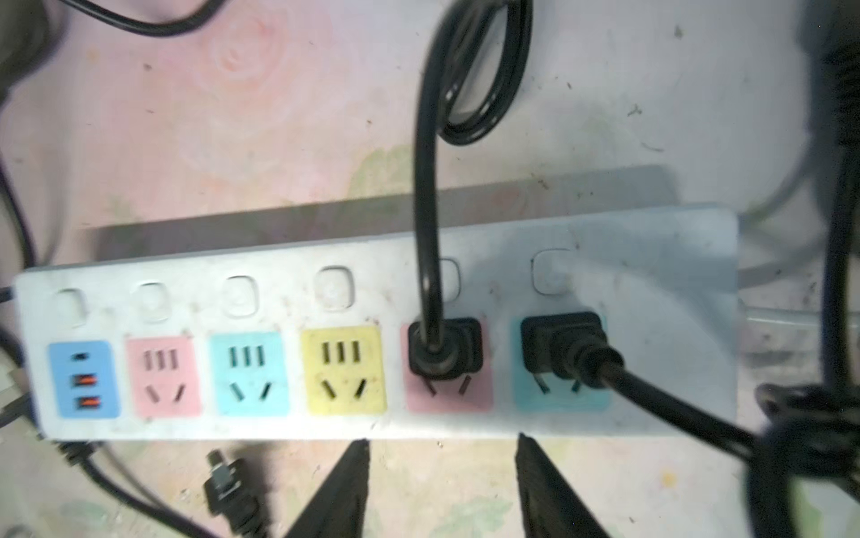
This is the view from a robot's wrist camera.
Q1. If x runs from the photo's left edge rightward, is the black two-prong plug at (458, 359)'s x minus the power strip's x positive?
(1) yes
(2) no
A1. 1

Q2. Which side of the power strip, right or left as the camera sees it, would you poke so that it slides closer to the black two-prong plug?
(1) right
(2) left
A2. 2

